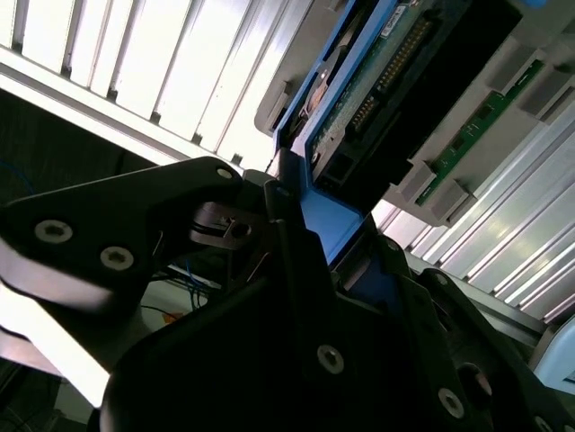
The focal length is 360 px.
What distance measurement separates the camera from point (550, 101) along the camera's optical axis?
10.33 inches

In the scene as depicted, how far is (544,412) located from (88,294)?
0.330 ft

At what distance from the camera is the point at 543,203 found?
336mm

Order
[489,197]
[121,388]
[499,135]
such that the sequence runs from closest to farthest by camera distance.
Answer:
[121,388] → [499,135] → [489,197]

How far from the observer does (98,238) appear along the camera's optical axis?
7.1cm

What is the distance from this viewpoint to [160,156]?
1.080 feet

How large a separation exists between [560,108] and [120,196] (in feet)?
1.026

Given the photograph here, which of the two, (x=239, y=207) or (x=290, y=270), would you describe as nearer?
(x=290, y=270)

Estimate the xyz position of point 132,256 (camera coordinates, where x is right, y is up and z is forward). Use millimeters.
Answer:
(-30, -8, 70)

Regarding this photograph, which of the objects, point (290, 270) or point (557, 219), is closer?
point (290, 270)

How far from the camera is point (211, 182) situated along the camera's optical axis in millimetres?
104

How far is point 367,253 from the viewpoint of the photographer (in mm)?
123

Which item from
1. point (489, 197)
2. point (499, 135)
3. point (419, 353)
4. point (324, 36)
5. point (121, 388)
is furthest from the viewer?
point (489, 197)

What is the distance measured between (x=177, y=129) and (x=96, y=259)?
0.272 meters

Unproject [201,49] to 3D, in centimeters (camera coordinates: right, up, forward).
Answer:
(-6.8, 13.1, 28.2)

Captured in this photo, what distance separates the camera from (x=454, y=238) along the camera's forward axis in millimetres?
361

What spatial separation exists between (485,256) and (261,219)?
34.2 centimetres

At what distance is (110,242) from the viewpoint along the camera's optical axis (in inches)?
2.78

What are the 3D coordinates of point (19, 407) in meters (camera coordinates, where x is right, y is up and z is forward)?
(-1.388, -1.003, 1.831)

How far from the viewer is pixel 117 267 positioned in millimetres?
67

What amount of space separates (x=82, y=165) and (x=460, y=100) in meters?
1.278

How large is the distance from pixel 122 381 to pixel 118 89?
0.306 m

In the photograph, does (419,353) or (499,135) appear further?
(499,135)
